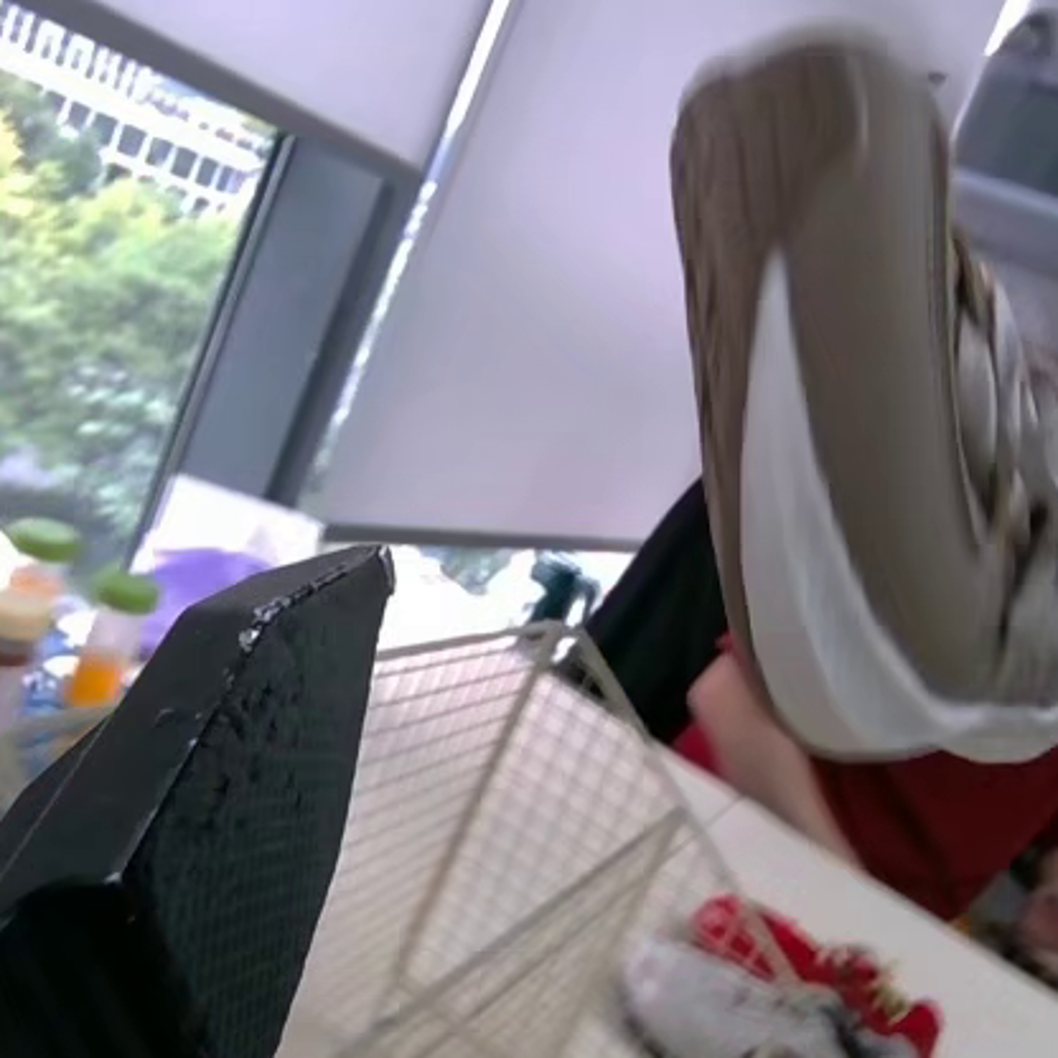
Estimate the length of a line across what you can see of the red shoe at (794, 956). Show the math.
Real size ≈ 14.6 cm
Edge pixels: (705, 905), (937, 1037)
Size in the image = sqrt((937 - 705)^2 + (1037 - 905)^2) = 267 px
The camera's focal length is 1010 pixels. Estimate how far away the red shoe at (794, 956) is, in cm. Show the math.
Distance = focal length * real size / size in the image = 1010 * 14.6 / 267 = 55.2 cm
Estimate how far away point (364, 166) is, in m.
1.07
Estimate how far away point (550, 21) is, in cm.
117.1
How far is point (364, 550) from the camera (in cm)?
10.2
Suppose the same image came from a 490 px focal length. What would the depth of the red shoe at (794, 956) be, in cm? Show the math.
Distance = focal length * real size / size in the image = 490 * 14.6 / 267 = 26.8 cm
